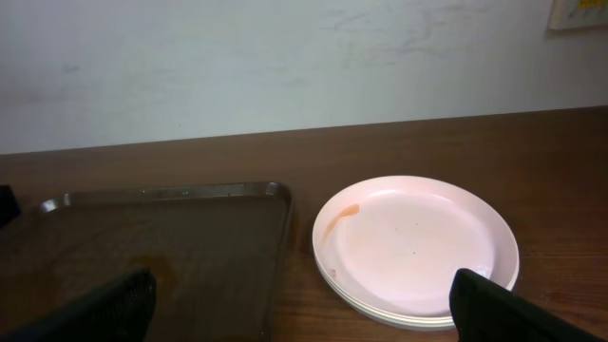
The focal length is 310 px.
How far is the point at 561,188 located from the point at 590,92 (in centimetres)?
30.4

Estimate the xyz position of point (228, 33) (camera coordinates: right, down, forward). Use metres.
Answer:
(-0.131, -0.245, 0.552)

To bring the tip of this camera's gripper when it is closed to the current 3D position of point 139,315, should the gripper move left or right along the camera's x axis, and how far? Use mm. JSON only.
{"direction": "left", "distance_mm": 46}

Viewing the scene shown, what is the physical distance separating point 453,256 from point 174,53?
0.567 meters

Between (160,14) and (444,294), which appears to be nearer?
(444,294)

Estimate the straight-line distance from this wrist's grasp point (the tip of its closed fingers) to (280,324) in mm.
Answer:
201

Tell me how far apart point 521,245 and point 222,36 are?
0.542 metres

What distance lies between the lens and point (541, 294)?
0.852ft

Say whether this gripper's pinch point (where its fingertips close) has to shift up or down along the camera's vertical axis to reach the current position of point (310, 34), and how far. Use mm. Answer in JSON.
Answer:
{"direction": "up", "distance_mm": 272}

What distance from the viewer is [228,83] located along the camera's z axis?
599mm

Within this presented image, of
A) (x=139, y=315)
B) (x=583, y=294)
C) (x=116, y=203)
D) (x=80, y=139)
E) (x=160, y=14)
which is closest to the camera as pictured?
(x=139, y=315)

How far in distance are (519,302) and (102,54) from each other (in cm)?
72.6

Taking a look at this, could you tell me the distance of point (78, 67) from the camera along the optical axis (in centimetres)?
61.0

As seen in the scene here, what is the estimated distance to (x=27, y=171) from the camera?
0.637 metres

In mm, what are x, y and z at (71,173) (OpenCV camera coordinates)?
(-449, 7, 597)

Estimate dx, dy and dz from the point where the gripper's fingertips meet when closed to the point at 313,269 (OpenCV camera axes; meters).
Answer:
(0.013, 0.067, 0.220)

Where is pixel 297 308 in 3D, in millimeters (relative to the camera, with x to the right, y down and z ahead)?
(-3, 126, 279)

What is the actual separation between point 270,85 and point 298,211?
29.5cm

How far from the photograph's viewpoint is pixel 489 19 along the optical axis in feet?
1.640

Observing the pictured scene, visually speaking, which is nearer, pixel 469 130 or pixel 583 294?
pixel 583 294

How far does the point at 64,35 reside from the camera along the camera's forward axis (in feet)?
1.903

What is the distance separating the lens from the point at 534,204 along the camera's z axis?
35.4cm

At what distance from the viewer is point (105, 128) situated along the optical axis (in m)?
0.677

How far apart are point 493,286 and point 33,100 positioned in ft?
2.854

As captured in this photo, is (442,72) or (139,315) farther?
(442,72)

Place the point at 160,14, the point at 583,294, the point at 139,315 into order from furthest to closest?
the point at 160,14
the point at 583,294
the point at 139,315

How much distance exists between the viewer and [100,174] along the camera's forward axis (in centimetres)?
57.5
